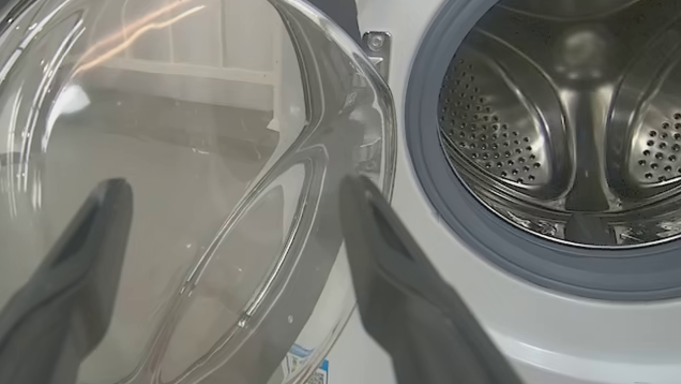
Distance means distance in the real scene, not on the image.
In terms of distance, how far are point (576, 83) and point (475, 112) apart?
13.7 centimetres

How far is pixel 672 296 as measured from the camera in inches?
20.12

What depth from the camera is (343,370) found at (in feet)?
2.14

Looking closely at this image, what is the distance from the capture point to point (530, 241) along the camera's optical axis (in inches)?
21.60

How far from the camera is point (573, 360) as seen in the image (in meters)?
0.56

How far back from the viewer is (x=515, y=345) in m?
0.57

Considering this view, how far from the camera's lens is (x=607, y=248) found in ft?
1.76

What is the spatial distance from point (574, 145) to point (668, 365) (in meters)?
0.37

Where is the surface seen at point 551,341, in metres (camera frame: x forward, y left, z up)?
(0.563, -0.194, -0.137)

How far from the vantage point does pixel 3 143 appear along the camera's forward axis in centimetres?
18.6

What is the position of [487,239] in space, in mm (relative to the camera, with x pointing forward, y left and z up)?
(541, -135, -42)

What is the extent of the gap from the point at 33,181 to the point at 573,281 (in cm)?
47.8

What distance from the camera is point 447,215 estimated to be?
537 millimetres

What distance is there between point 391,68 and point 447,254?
19.2 cm

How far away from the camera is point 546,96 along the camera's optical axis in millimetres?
812

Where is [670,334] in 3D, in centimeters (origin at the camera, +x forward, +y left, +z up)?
(52.5, -27.8, -11.8)

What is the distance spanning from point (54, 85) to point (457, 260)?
44.1 centimetres
